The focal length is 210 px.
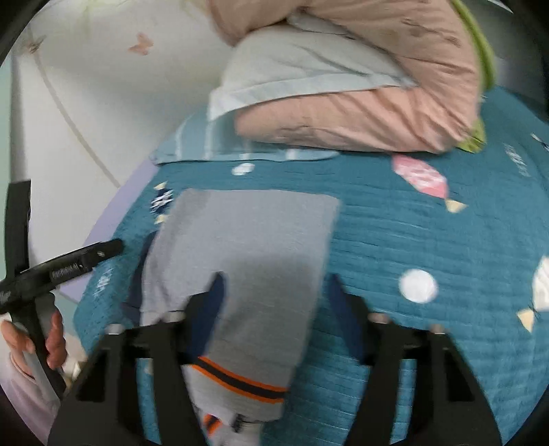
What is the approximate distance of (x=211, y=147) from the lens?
18.30 inches

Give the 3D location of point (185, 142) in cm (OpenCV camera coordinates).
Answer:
(-23.3, -21.1, 49.3)

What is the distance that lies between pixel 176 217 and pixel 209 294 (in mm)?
224

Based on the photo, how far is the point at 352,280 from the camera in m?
0.212

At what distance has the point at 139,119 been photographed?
0.458 metres

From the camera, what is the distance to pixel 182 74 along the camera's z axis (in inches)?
20.85

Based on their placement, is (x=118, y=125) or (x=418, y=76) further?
(x=118, y=125)

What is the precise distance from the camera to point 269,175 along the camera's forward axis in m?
0.370

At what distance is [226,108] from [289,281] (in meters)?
0.294

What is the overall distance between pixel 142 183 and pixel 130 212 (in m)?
0.092

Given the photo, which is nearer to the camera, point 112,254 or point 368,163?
point 112,254

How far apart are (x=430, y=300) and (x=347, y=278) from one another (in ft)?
0.319

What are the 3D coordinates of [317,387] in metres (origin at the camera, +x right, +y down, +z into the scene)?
(0.040, 0.155, 0.154)

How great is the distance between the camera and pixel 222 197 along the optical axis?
28.9 cm

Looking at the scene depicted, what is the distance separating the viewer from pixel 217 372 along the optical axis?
0.150 meters

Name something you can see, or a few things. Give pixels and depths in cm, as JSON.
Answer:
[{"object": "pale pillow", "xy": [295, 72], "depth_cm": 27.6}, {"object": "pink quilt", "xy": [360, 117], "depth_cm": 26.7}, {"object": "bedspread", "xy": [446, 240], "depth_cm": 19.0}]

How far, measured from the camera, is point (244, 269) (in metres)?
0.211
